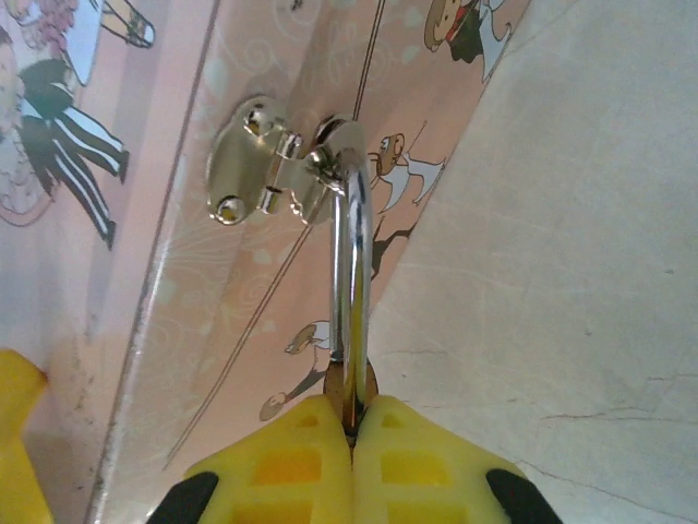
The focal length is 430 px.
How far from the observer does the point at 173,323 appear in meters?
0.072

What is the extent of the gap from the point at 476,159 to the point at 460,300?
4.2cm

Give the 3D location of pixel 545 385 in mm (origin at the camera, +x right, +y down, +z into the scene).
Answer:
(55, 33, 116)

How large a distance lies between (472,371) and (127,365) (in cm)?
9.6

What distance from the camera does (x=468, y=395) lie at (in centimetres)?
13.0

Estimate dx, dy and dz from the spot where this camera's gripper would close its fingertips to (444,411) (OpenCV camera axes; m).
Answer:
(0.030, 0.012, 0.043)

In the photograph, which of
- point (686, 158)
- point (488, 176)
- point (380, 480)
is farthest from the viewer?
point (488, 176)

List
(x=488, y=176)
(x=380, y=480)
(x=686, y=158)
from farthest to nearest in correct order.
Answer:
(x=488, y=176) → (x=686, y=158) → (x=380, y=480)

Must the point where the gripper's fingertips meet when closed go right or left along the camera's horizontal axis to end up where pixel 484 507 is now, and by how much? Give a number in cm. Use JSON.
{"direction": "right", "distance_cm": 1.7}

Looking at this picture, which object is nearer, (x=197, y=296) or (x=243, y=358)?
(x=197, y=296)

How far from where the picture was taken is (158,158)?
6.0 centimetres

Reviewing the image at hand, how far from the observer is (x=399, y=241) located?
0.135m

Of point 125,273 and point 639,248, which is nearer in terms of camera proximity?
point 125,273

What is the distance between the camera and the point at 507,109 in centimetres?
11.7

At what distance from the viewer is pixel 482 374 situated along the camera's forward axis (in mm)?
127

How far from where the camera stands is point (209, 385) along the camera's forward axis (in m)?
0.091

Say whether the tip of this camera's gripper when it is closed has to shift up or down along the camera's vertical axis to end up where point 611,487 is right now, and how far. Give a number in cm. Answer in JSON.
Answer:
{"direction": "down", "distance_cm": 2.2}

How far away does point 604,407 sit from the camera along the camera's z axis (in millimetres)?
107

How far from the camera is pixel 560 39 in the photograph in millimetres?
107

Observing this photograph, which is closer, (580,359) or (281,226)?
(281,226)

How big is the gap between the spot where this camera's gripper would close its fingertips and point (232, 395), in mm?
29

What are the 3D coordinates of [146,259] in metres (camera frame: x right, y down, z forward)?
(-0.030, -0.001, 0.065)

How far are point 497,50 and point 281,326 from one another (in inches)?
3.57

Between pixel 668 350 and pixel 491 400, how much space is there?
0.152 feet

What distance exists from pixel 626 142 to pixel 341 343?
8.3cm

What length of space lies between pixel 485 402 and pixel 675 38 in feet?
0.333

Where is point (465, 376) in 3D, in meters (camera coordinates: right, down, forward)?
(0.037, 0.034, 0.131)
